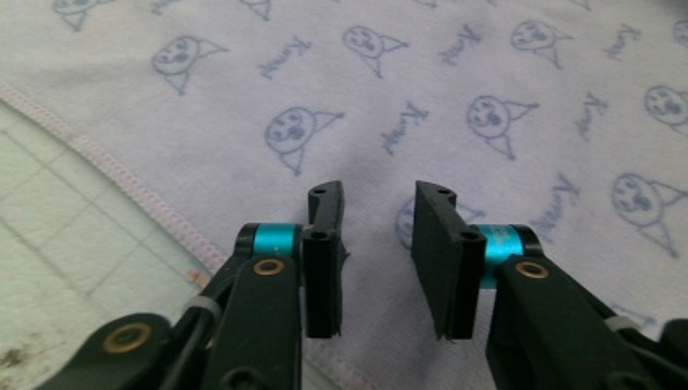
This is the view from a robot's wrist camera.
The camera is separated from the cloth at [455, 90] by 14.4 cm.
Between the surface at [96, 47] and the surface at [365, 223], the greater distance from the camera belongs to the surface at [96, 47].
The surface at [662, 56] and the cloth at [455, 90] sit about 10.0 cm from each other.
The distance between the lens and the surface at [599, 229] is 11.7 cm.
